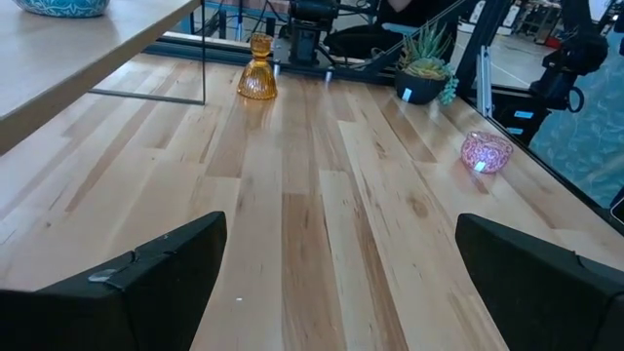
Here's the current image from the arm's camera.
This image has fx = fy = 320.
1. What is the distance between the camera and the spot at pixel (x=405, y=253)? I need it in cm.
29.5
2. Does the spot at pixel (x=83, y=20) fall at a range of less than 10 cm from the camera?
No
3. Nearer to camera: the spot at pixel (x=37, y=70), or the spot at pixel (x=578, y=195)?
spot at pixel (x=37, y=70)
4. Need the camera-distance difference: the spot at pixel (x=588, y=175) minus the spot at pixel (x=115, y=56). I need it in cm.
201.1
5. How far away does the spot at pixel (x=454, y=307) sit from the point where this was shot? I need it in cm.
25.4
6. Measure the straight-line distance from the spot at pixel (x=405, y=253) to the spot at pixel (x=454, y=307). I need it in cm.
6.1
